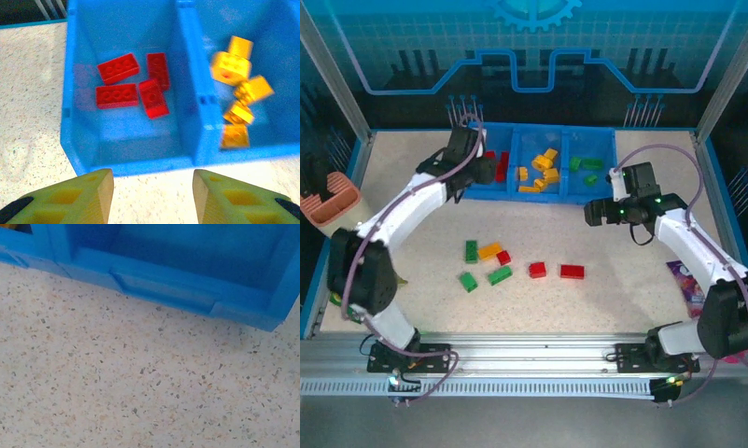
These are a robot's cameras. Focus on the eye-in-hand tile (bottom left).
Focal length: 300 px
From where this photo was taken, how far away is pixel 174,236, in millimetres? It's 250 millimetres away.
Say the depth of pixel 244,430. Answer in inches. It's 8.4 inches away.
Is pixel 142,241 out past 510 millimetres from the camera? No
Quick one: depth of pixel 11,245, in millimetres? Around 211 millimetres.
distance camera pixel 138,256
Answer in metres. Approximately 0.251 metres.
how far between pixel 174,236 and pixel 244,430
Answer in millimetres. Around 163 millimetres.
